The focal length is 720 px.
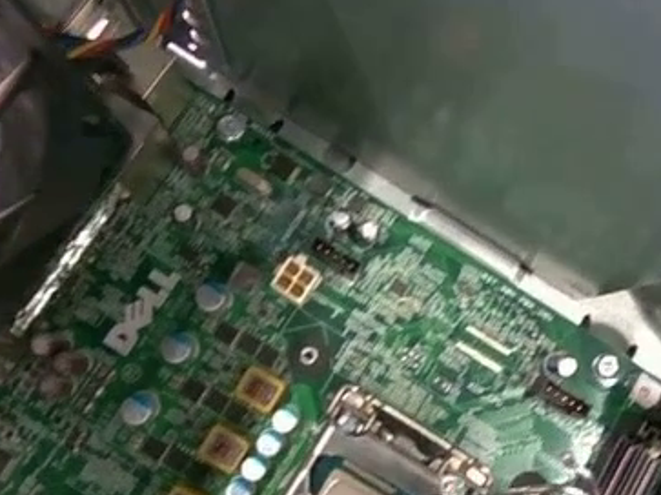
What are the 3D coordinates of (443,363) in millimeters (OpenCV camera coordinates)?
(33, 34, 209)

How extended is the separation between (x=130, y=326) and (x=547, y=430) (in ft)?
0.40

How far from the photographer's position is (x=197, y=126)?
221mm

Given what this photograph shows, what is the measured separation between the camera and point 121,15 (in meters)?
0.19

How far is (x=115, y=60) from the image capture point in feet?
0.61

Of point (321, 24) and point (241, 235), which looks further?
point (241, 235)

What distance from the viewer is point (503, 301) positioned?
21.2 cm

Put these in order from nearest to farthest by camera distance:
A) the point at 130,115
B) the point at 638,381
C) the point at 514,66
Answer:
the point at 514,66, the point at 130,115, the point at 638,381

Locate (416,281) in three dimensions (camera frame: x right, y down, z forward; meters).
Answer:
(0.026, 0.010, 0.213)

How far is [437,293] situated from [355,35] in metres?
0.09

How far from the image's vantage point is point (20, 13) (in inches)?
4.30

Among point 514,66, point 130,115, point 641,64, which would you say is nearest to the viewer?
point 641,64

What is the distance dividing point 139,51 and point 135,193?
42mm

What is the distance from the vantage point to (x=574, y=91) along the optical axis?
0.11 m

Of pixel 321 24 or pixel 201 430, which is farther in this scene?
pixel 201 430

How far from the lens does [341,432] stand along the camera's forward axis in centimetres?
20.2

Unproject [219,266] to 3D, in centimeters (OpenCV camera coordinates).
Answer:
(-3.1, 0.6, 21.3)

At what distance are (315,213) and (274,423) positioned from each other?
61 mm

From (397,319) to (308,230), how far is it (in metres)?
0.04

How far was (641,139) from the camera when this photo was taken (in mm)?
114

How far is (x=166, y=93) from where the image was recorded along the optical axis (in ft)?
0.66

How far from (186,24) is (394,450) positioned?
0.432ft

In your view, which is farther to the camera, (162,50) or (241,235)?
(241,235)
